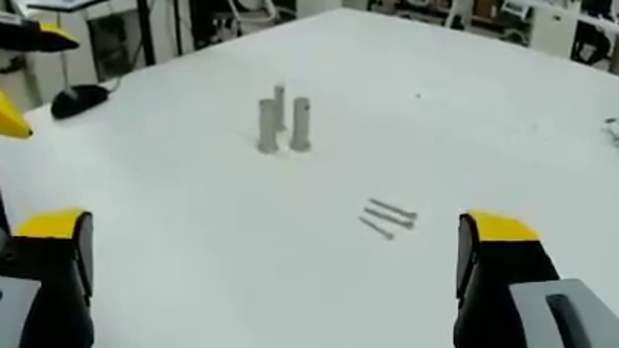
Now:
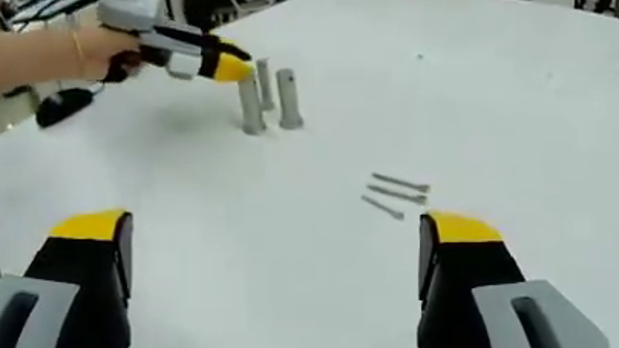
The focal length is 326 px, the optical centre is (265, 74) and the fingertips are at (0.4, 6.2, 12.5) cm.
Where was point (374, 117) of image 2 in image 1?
[374, 148]
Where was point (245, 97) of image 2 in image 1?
[263, 118]
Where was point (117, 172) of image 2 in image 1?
[129, 171]
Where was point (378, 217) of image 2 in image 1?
[372, 238]
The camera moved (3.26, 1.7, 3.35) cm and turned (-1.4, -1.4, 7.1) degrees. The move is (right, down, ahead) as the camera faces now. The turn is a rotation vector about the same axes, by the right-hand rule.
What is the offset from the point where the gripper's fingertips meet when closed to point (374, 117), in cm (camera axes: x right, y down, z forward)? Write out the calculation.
Match in image 1: (374, 148)
Lens distortion: too large to triangulate
Estimated depth: about 34.6 cm
Right of the camera: about 12.1 cm
Down from the camera: about 4.8 cm
Offset = (right, down, depth) - fingertips = (12.1, 4.8, 34.6) - (0.4, 6.2, 12.5) = (11.7, -1.4, 22.1) cm
Between the fingers? no
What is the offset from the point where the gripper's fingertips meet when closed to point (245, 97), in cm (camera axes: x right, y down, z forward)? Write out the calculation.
Match in image 1: (263, 118)
Lens distortion: small
Without the rotation = (263, 118) rotated by (1.4, 1.4, -7.1) degrees = (276, 109)
Parallax in x = 276 - 245 = 31 px
Pixels from centre = 276 - 265 = 11 px
Depth = (focal length * move right - pixels from centre * move ahead) / parallax = (326 * 3.26 - 11 * 3.35) / 31 = (1062.76 - 36.85) / 31 = 1025.91 / 31 = 33.1 cm
Right of the camera = (x - centre x) * depth / focal length = (245 - 265) * 33.1 / 326 = -2.0 cm
Down from the camera = (y - centre y) * depth / focal length = (97 - 74) * 33.1 / 326 = 2.3 cm
Offset = (right, down, depth) - fingertips = (-2.0, 2.3, 33.1) - (0.4, 6.2, 12.5) = (-2.4, -3.9, 20.6) cm
Between the fingers? no
